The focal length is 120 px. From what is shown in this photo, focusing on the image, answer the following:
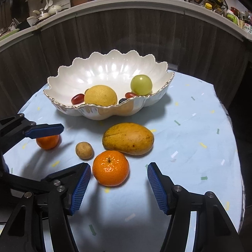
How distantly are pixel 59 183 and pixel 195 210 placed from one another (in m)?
0.119

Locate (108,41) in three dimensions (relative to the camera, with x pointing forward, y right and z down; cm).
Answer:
(55.3, -8.8, -48.3)

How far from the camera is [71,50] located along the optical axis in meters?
0.623

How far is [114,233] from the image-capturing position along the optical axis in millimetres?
99

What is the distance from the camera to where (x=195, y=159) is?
16.1 cm

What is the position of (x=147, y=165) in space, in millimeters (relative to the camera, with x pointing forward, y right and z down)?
(162, 31, 57)

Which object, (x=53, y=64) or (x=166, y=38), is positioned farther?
(x=53, y=64)

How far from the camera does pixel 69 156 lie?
6.74 inches

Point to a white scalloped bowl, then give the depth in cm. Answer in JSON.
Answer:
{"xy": [109, 58], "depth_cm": 33.1}

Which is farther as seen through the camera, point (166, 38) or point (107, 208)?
point (166, 38)

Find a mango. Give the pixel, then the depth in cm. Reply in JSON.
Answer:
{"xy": [128, 138], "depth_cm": 15.9}

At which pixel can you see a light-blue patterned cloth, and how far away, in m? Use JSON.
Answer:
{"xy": [194, 135], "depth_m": 0.192}

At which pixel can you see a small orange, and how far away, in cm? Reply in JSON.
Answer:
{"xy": [48, 141], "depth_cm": 16.4}

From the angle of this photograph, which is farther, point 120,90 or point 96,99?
point 120,90

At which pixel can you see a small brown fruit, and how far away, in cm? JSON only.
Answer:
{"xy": [84, 150], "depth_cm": 16.0}

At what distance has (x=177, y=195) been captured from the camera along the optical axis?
6.6cm

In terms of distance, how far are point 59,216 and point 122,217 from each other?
100 mm

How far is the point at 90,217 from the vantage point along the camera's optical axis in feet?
0.370

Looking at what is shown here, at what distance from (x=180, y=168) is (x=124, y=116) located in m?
0.136

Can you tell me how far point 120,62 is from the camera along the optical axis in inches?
13.01

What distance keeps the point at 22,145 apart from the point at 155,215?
27.3 cm

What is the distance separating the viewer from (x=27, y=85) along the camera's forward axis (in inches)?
24.31
